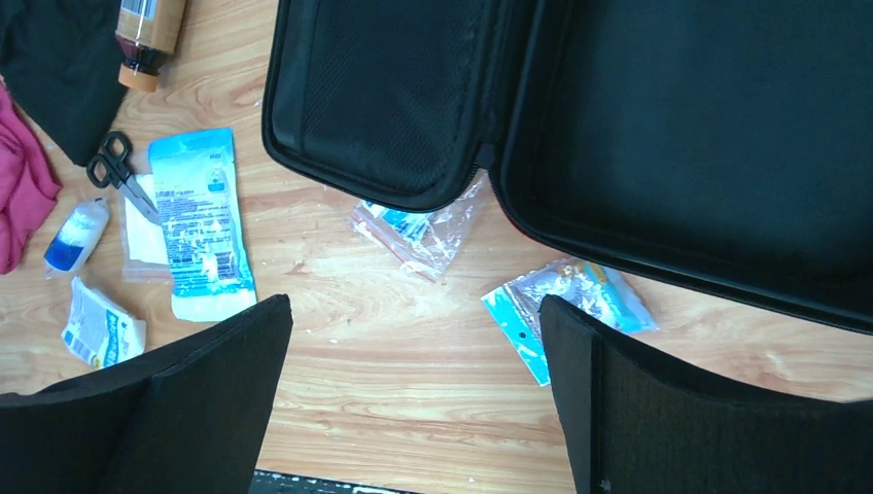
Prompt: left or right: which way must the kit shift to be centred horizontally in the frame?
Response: left

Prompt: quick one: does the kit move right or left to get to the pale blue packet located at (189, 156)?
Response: left

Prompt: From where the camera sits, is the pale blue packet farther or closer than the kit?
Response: farther

